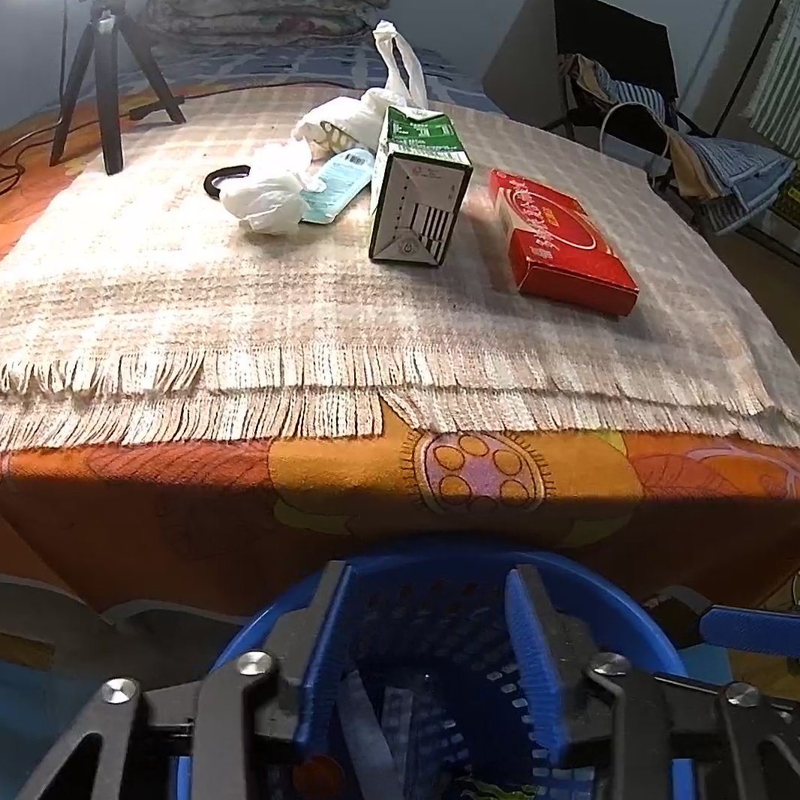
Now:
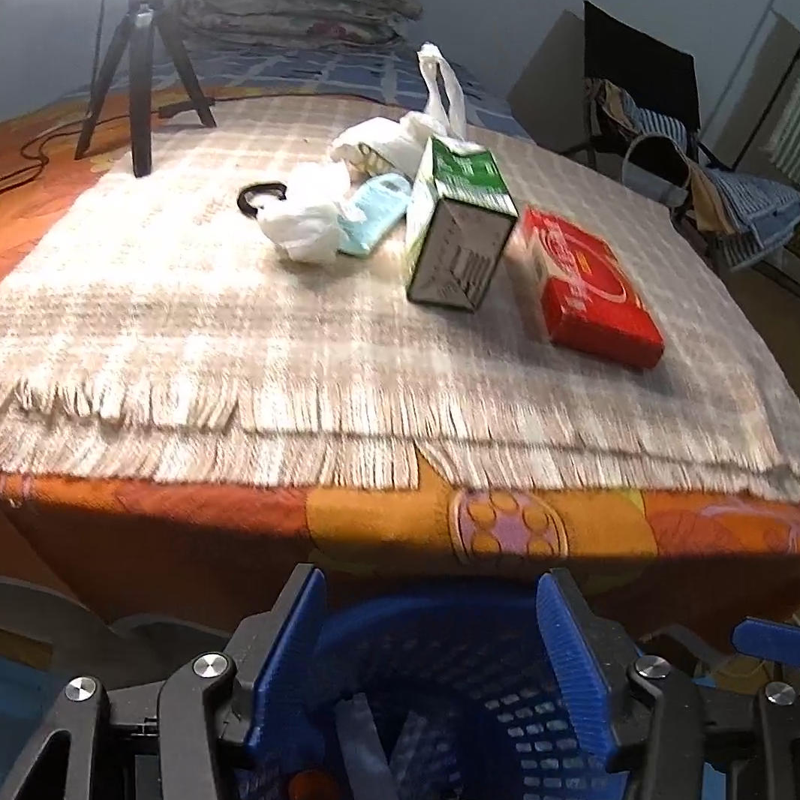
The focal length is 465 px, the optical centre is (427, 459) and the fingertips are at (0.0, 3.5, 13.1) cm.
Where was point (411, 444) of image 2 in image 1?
[375, 394]
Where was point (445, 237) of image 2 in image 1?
[401, 194]
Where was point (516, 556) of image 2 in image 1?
[488, 499]
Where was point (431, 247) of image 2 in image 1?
[388, 205]
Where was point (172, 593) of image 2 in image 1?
[155, 570]
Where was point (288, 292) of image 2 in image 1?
[252, 262]
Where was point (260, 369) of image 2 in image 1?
[224, 334]
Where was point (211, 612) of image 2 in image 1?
[198, 591]
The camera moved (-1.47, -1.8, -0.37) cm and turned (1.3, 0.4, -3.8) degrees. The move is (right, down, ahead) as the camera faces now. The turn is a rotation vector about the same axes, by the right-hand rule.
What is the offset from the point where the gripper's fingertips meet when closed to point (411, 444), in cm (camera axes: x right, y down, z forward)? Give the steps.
Match in image 1: (375, 394)
Lens distortion: small
Corrected for the turn = (375, 394) rotated by (-1.3, -0.4, 3.8) degrees = (376, 401)
Shift in y = 401 - 444 = -43 px
Pixels from centre = 401 - 459 = -58 px
Depth = (focal length * move down - pixels from centre * move ahead) / shift = (465 * (-1.8) - (-58) * (-0.37)) / (-43) = (-837 - 21.46) / (-43) = -858.46 / (-43) = 20.0 cm
Right of the camera = (x - centre x) * depth / focal length = (411 - 427) * 20.0 / 465 = -0.7 cm
Down from the camera = (y - centre y) * depth / focal length = (444 - 459) * 20.0 / 465 = -0.6 cm
Offset = (right, down, depth) - fingertips = (-0.7, -0.6, 20.0) - (0.0, 3.5, 13.1) = (-0.7, -4.1, 6.9) cm
Would the fingertips close on that exact spot? no
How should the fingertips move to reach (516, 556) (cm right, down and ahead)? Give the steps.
Match in image 1: (488, 499)
Lens distortion: small
Corrected for the turn = (488, 499) rotated by (-1.3, -0.4, 3.8) degrees = (482, 513)
Shift in y = 513 - 556 = -43 px
Pixels from centre = 513 - 459 = 54 px
Depth = (focal length * move down - pixels from centre * move ahead) / shift = (465 * (-1.8) - 54 * (-0.37)) / (-43) = (-837 - (-19.98)) / (-43) = -817.02 / (-43) = 19.0 cm
Right of the camera: about 3.8 cm
Down from the camera: about 4.1 cm
Offset = (right, down, depth) - fingertips = (3.8, 4.1, 19.0) - (0.0, 3.5, 13.1) = (3.8, 0.6, 5.9) cm
Would the fingertips close on that exact spot? no
